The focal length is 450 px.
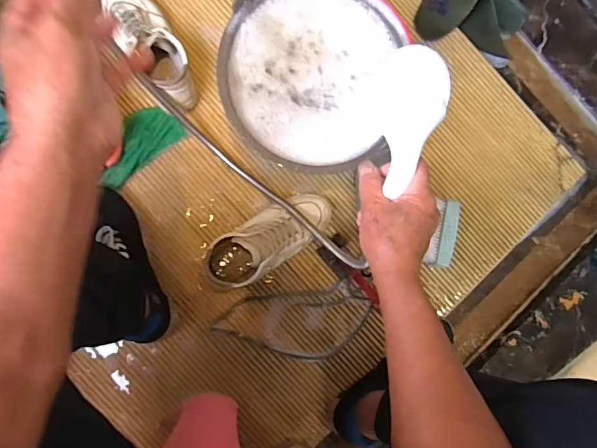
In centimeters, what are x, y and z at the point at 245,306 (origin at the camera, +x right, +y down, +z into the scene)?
(-9.3, 14.4, 78.3)

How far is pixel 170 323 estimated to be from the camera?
2.510ft

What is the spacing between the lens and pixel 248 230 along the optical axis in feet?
2.352

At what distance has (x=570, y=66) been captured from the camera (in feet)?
2.812

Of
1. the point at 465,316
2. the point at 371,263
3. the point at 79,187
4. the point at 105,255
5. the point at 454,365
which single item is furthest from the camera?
the point at 465,316

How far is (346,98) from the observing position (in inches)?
26.86

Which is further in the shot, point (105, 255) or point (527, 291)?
point (527, 291)

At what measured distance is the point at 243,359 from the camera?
777 mm

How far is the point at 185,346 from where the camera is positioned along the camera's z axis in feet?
2.523

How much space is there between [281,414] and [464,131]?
621 millimetres

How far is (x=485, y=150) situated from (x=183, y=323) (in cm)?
64.6

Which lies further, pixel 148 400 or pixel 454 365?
pixel 148 400

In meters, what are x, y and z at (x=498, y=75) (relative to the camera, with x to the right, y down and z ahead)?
(0.385, -0.285, 0.876)

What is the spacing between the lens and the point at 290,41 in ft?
2.209

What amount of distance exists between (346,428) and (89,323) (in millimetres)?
430

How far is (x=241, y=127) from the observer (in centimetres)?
65.2

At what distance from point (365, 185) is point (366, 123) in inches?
8.18

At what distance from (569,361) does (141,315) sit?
772 mm

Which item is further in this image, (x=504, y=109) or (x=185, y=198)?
(x=504, y=109)

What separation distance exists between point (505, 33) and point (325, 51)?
0.430 m

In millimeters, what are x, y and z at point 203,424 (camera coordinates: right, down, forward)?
(-147, 312, 696)

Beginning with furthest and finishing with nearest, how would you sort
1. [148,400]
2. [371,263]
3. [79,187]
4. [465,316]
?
[465,316]
[148,400]
[371,263]
[79,187]

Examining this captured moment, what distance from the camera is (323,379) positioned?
2.571 ft
